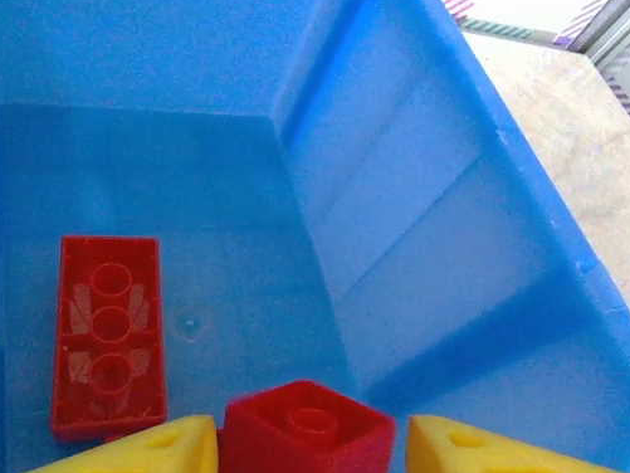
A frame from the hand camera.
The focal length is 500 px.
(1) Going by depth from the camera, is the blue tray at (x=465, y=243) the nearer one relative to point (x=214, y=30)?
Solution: yes
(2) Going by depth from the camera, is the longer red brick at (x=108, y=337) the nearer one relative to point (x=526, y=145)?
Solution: no
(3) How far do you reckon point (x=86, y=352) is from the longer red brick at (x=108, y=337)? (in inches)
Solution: 0.3in
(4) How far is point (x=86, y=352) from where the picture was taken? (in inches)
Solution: 6.0in
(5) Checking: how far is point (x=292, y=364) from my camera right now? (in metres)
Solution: 0.196m
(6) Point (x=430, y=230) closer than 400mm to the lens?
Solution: yes
